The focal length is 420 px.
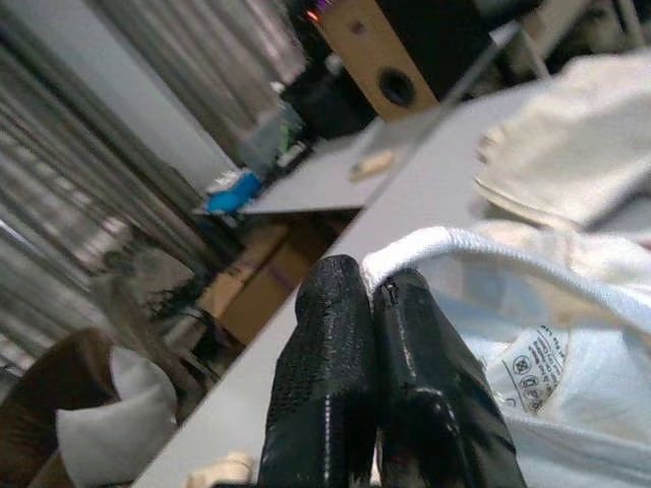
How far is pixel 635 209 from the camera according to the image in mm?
405

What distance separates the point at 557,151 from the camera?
0.443m

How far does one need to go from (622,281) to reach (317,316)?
0.329 meters

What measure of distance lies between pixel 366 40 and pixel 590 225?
696mm

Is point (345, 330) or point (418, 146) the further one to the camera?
point (418, 146)

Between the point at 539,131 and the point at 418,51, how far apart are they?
0.515 m

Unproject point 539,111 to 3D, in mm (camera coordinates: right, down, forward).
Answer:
(243, -154, 461)

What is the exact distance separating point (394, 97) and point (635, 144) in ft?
2.254

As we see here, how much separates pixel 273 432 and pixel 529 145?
1.627ft

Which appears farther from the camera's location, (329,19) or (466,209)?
(329,19)

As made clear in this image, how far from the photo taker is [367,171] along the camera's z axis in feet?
2.981

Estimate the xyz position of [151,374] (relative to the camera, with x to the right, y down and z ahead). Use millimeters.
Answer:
(-498, 364, 1165)

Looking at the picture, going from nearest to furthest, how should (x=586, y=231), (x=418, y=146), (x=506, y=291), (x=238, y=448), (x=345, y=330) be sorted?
1. (x=345, y=330)
2. (x=506, y=291)
3. (x=586, y=231)
4. (x=238, y=448)
5. (x=418, y=146)

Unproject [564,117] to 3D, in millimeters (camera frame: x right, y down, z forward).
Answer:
(256, -139, 435)

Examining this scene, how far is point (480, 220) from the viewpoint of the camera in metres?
0.546

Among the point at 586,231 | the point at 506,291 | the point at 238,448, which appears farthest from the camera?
the point at 238,448

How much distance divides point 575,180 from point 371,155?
1.949 ft

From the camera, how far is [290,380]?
0.062 m

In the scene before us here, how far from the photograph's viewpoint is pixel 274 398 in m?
0.062

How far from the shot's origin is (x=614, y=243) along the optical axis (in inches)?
12.93

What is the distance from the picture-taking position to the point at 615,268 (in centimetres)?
31.5

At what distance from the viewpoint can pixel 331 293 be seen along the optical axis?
7.6 centimetres

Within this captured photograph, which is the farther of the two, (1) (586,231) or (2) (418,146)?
(2) (418,146)
